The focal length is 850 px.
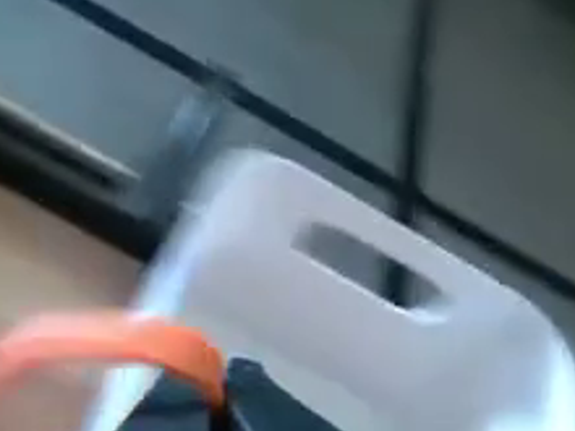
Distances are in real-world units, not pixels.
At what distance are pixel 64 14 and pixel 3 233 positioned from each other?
1550mm

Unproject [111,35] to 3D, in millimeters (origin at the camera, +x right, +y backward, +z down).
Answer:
(-378, -1789, -385)

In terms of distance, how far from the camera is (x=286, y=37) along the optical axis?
215.5cm

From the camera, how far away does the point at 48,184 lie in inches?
12.34

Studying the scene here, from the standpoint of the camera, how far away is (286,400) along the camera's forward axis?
0.092 metres

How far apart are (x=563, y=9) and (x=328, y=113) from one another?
154.9cm

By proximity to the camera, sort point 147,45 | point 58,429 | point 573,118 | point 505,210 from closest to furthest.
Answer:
point 58,429, point 147,45, point 505,210, point 573,118

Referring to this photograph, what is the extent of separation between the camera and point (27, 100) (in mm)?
1543

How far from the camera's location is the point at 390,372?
1.087ft

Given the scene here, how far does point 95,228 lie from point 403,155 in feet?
6.064

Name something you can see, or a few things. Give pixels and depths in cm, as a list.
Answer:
- white basket [385, 348]: 32.6 cm

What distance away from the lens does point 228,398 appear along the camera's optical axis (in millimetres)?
91

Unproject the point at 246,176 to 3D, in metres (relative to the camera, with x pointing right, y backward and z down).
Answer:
(-0.014, -0.276, -0.013)

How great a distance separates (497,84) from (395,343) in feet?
7.934

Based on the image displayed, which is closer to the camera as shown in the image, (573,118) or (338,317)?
(338,317)

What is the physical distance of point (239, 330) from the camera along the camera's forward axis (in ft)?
1.077

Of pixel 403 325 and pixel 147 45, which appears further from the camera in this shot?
pixel 147 45

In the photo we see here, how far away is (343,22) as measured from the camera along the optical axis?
2361 mm
